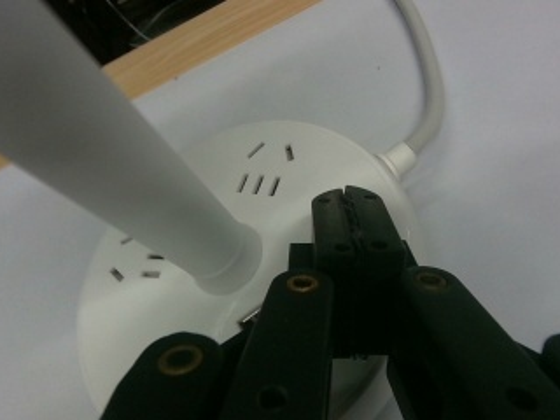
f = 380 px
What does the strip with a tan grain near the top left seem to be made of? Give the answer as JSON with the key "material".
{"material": "wood, or a wood-look laminate"}

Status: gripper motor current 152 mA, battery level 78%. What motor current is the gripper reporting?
The gripper motor current is reported as 152 mA.

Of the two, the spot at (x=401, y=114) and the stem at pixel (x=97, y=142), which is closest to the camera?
the stem at pixel (x=97, y=142)

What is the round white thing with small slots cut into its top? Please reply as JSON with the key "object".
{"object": "a round power strip base with outlet sockets"}

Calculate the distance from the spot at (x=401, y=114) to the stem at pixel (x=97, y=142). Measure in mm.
Straight line: 129 mm.

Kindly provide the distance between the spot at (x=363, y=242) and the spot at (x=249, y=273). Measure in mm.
Close to 47 mm.

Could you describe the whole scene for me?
A black gripper reaches in from the bottom of the view over a round white base with power sockets and a thick white post rising from it. A pale cable leaves the base and runs up toward the top of the picture. It all sits on a white surface, with a wood-toned edge and a dark area at the upper left.

